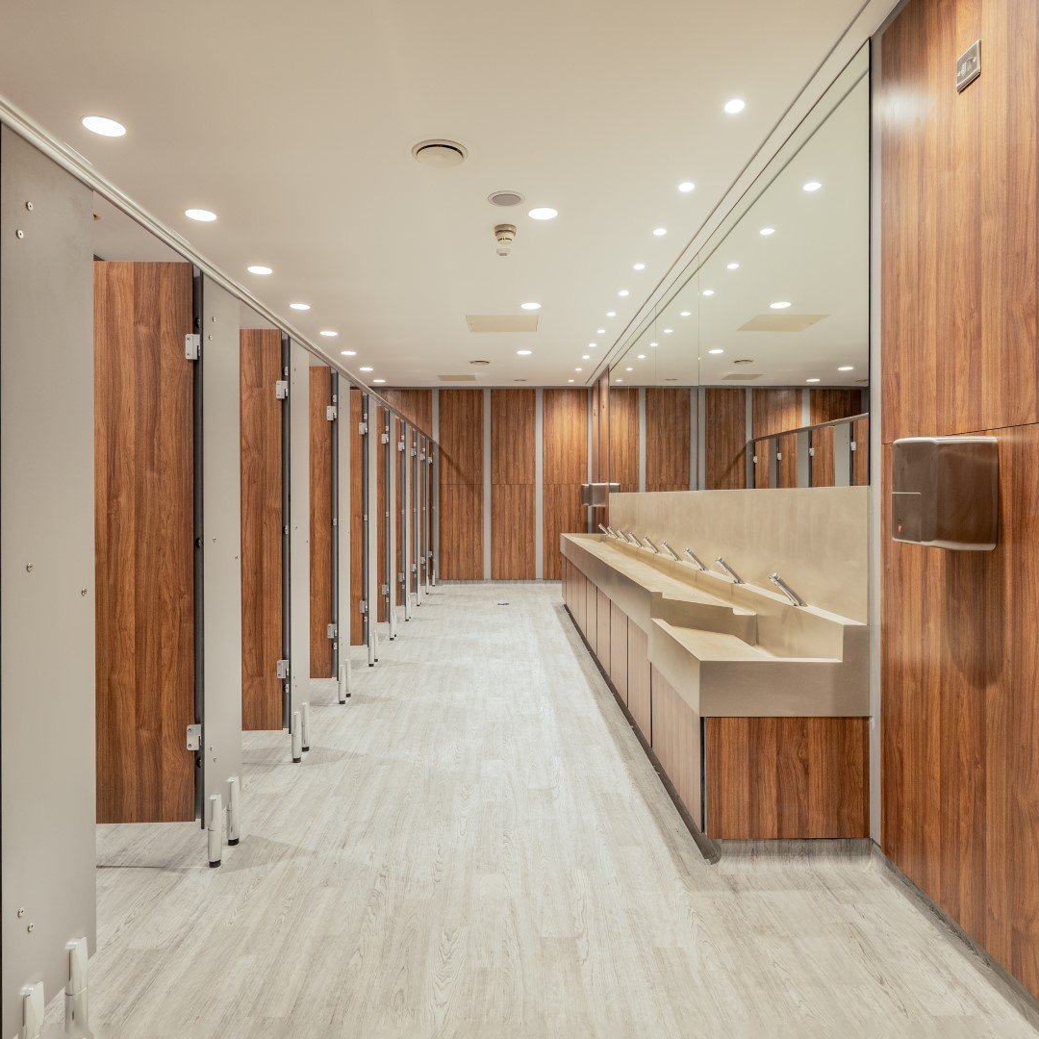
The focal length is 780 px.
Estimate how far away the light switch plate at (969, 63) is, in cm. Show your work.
Endpoints: (978, 40), (957, 91)
True span ~ 15.1 cm
Span in pixels = sqrt((978 - 957)**2 + (91 - 40)**2) = 55 px
Depth = focal length * true span / span in pixels = 780 * 15.1 / 55 = 214.1 cm
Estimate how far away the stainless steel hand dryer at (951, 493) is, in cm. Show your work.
Endpoints: (950, 435), (950, 549)
True span ~ 30.3 cm
Span in pixels = 549 - 435 = 114 px
Depth = focal length * true span / span in pixels = 780 * 30.3 / 114 = 207.3 cm
